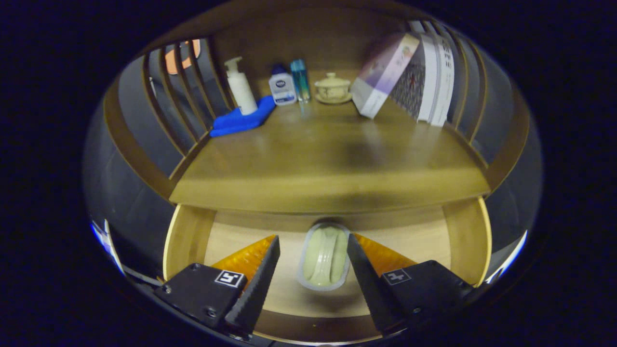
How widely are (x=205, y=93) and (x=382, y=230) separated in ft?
1.662

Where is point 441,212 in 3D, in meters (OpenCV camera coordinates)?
(0.248, 0.080, 0.213)

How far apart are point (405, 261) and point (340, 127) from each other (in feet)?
0.799

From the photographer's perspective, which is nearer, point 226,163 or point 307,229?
point 226,163

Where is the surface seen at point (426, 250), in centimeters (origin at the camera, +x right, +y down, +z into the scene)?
(19.3, 14.4, 17.6)

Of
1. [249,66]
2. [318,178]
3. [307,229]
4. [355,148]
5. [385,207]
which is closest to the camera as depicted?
[385,207]

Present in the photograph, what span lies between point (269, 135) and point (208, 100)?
228 millimetres

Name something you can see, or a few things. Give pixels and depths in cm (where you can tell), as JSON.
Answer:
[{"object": "slim teal bottle", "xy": [300, 79], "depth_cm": 30.5}, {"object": "drawer", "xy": [463, 232]}, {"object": "pale green oval dish", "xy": [324, 258], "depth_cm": 18.7}, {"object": "blue cloth", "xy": [238, 120], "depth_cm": 29.0}, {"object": "white pump bottle", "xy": [240, 86], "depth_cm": 27.3}, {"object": "small white bottle", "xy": [282, 86], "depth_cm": 31.5}]

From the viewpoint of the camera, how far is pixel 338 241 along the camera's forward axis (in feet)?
0.668

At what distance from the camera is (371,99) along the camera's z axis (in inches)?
9.13

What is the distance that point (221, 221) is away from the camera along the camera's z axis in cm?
28.2

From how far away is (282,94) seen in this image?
0.335 metres

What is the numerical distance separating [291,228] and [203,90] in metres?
0.413

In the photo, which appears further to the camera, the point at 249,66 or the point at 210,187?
the point at 249,66

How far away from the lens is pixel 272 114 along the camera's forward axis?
33.1 centimetres

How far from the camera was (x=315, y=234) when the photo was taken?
22.1 centimetres

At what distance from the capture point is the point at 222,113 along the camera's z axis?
345mm

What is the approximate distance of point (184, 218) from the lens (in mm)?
194
